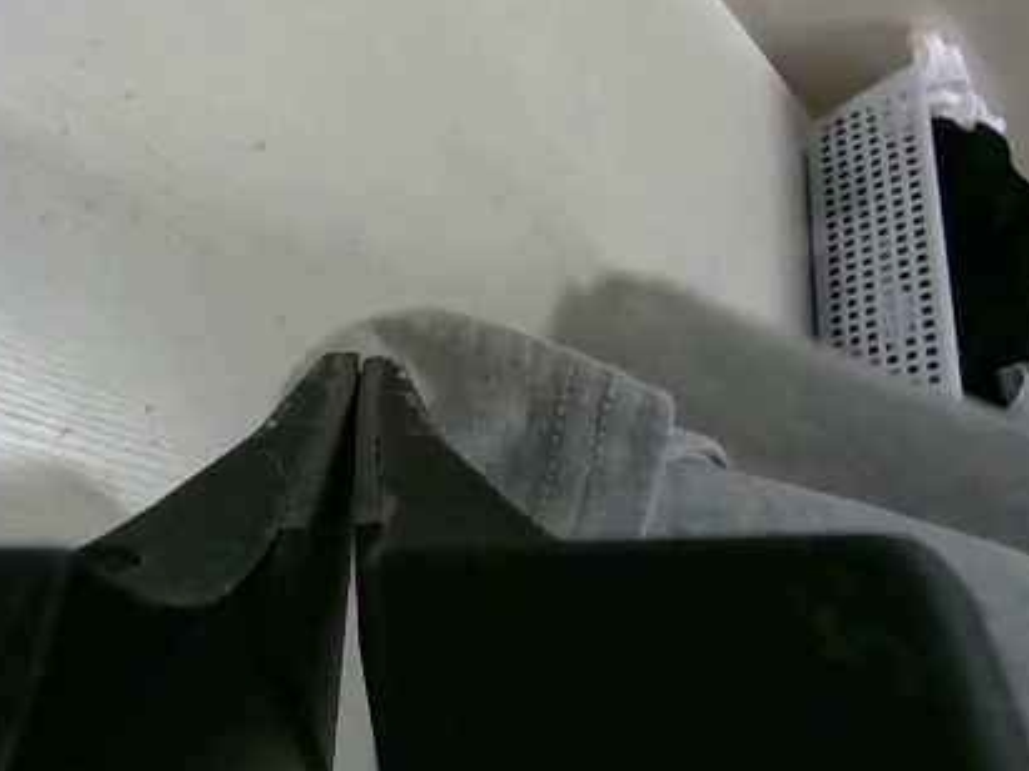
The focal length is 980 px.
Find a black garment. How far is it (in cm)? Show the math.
Location: (1002, 224)
Edge pixels: (992, 132), (1019, 361)
Size in pixels = √((1019 - 992)² + (361 - 132)²) = 231 px
Actual size ≈ 19.4 cm
Depth = focal length × actual size / size in pixels = 980 × 19.4 / 231 = 82.3 cm
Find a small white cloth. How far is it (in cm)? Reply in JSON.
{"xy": [947, 86], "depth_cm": 80.0}
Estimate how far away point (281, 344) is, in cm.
34.4
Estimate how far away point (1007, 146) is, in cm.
83.4
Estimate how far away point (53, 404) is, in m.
0.28
